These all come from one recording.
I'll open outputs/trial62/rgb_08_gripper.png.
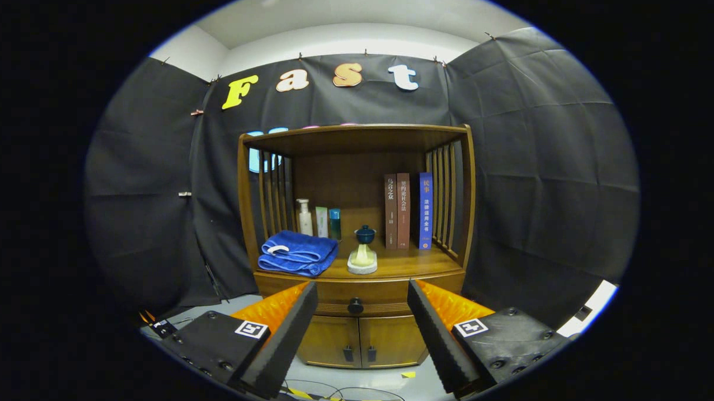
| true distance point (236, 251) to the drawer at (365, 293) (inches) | 45.9 |
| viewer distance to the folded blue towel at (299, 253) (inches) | 18.1 |
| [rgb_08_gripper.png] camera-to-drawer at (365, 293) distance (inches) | 15.9 |
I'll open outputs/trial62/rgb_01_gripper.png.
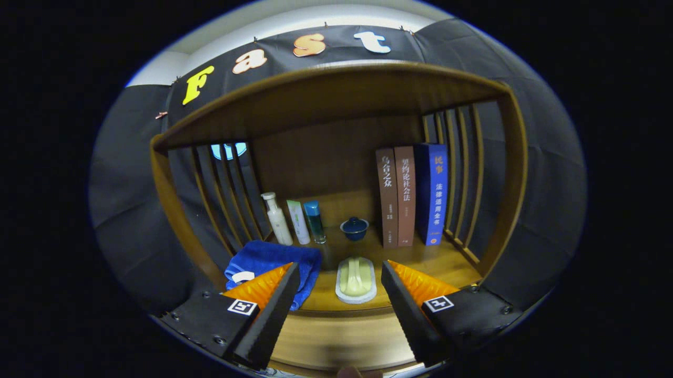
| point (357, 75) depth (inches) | 5.5 |
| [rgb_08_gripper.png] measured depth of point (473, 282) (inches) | 36.3 |
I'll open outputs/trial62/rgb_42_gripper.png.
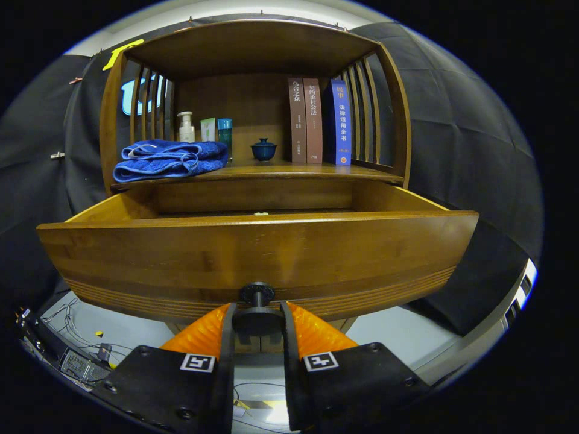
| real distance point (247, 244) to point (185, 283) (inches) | 2.7 |
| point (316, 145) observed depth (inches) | 18.0 |
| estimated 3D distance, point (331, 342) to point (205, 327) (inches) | 2.9 |
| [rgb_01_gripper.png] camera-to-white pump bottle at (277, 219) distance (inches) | 17.4 |
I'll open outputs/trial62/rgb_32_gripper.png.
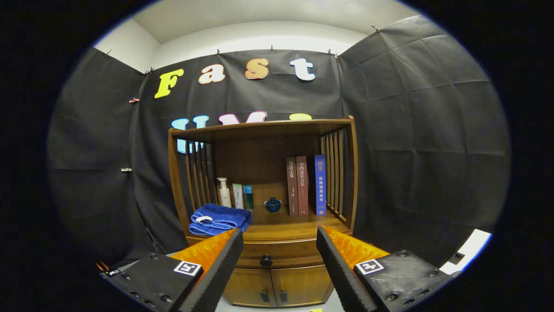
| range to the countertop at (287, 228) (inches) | 19.5 |
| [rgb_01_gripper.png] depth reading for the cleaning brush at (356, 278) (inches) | 10.4 |
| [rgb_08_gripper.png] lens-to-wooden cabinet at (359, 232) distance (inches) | 25.8 |
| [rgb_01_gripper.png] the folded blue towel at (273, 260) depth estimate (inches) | 12.6 |
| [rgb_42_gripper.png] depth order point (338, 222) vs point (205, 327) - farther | point (338, 222) |
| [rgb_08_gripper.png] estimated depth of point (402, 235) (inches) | 23.4 |
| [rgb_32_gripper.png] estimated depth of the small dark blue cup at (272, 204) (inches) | 25.7 |
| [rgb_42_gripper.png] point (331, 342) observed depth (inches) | 3.3 |
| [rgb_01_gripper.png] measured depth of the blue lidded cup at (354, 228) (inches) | 17.5 |
